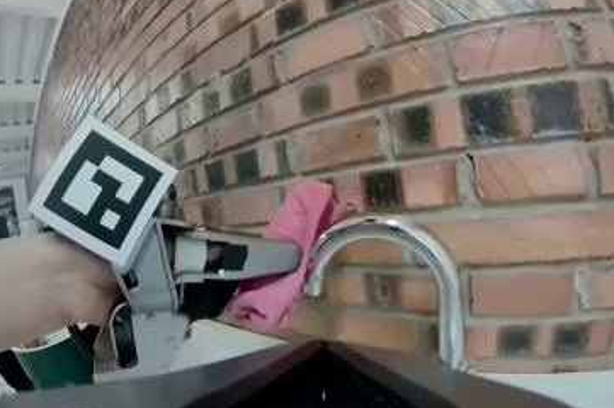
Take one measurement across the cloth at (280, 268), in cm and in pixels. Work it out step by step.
Physical size ≈ 14.0 cm
Opposite edges: (250, 325), (327, 182)
Size in pixels = √((327 − 250)² + (325 − 182)²) = 162 px
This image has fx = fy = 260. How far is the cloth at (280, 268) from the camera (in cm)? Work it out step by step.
Distance from the camera = focal length × physical size ÷ size in pixels = 260 × 14.0 ÷ 162 = 22.5 cm
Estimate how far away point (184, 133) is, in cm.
43.1
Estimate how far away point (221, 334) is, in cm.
47.6
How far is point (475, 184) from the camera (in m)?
0.233
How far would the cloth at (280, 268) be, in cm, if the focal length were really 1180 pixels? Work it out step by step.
Distance from the camera = focal length × physical size ÷ size in pixels = 1180 × 14.0 ÷ 162 = 102.0 cm
